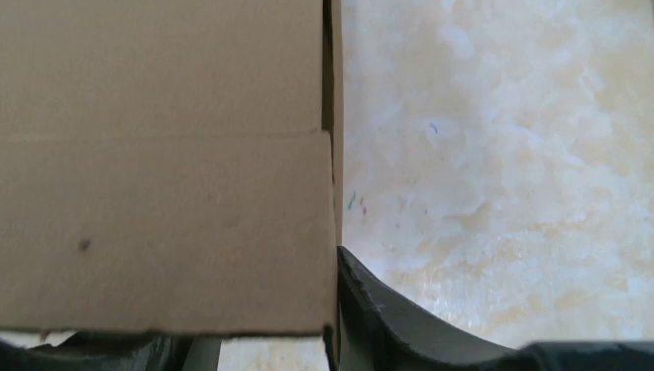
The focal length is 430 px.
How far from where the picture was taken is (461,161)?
25.6 centimetres

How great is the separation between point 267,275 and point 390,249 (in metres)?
0.167

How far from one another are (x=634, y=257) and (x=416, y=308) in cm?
21.1

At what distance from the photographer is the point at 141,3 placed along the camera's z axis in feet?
0.414

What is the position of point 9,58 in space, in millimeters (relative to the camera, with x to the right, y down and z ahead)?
(-93, -37, 118)

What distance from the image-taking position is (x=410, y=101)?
0.862ft

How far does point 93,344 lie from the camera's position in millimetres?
65

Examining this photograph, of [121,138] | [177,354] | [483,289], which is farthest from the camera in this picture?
[483,289]

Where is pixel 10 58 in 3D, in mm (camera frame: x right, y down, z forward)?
(-93, -37, 118)

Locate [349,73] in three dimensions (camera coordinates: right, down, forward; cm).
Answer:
(1.3, -6.8, 26.6)

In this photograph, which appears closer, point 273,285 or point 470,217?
point 273,285

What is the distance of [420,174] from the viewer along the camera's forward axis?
0.255 m

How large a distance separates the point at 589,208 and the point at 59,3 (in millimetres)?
269

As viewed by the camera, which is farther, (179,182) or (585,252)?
(585,252)

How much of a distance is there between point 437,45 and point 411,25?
2.0 centimetres

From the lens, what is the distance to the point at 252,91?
0.112m

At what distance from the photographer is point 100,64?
0.379ft

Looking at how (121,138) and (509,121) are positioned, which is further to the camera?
(509,121)

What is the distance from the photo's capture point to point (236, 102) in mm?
110

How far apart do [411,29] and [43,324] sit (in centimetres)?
25.1

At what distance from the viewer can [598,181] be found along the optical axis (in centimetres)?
25.3

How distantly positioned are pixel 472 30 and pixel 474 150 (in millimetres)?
75

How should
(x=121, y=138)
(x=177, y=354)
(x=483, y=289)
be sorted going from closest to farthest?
(x=177, y=354)
(x=121, y=138)
(x=483, y=289)
